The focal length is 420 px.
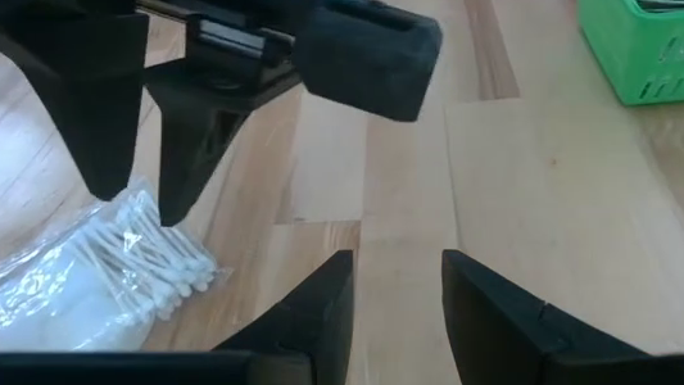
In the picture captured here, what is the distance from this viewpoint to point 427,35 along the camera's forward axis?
9.4 cm

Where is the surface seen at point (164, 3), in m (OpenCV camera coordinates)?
(-0.050, -0.053, 0.120)

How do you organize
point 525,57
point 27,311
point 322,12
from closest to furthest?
point 322,12, point 27,311, point 525,57

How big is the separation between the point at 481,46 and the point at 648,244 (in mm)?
163

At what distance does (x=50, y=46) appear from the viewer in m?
0.127

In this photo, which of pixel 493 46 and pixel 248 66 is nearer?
pixel 248 66

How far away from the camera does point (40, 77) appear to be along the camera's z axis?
13.4 centimetres

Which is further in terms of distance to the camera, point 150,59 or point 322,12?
point 150,59

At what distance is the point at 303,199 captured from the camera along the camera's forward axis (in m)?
0.214

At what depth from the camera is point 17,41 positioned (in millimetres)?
119

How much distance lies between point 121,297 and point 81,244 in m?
0.045

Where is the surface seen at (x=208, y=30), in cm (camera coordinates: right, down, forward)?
(-3.7, -4.5, 11.8)

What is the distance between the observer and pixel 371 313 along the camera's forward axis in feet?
0.548

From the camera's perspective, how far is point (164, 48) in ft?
1.172

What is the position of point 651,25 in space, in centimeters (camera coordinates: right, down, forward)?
(12.9, -7.0, 16.4)

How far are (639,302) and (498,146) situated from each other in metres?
0.095

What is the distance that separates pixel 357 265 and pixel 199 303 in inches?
2.84

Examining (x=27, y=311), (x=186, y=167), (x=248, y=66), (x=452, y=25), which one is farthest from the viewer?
(x=452, y=25)

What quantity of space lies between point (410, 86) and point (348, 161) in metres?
0.132

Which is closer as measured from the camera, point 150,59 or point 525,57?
point 525,57

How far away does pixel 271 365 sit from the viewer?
3.8 cm

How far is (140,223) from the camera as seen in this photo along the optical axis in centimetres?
21.3

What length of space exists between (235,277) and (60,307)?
0.232ft
